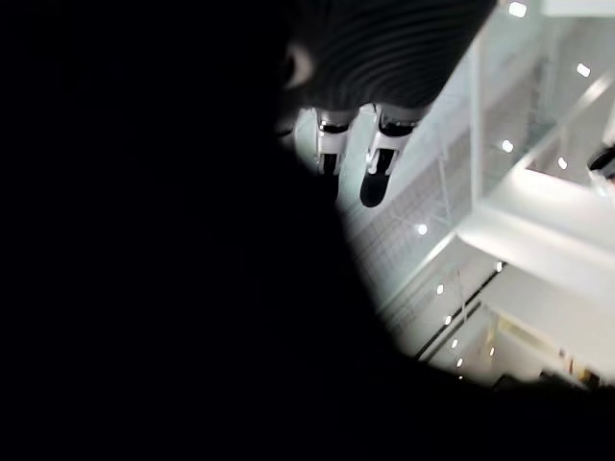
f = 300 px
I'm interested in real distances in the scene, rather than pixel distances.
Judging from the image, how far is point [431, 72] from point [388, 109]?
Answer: 1.6cm
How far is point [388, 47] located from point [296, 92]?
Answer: 2.4cm
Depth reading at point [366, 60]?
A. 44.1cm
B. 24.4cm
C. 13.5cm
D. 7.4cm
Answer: D
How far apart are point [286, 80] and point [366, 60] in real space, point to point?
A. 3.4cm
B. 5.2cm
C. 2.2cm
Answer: C
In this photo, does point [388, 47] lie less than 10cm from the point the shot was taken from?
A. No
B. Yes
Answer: B
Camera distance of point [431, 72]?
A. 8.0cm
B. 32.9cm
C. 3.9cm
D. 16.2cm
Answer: A
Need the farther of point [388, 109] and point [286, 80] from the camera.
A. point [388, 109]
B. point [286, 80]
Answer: A
